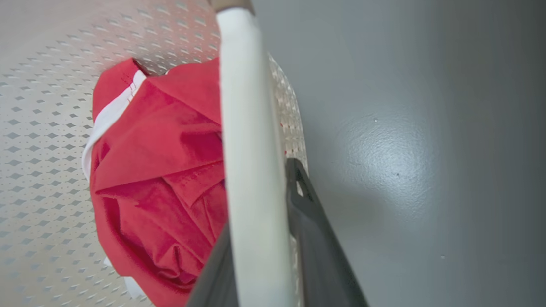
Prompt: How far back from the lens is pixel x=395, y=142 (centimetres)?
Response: around 18.8 cm

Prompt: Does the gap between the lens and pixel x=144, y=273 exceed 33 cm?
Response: nope

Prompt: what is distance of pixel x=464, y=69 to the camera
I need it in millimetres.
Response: around 175 mm

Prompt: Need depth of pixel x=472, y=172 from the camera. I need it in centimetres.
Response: around 17.4 cm

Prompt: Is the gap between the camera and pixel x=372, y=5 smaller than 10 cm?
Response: nope

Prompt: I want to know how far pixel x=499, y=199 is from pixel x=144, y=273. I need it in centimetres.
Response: around 24.8 cm

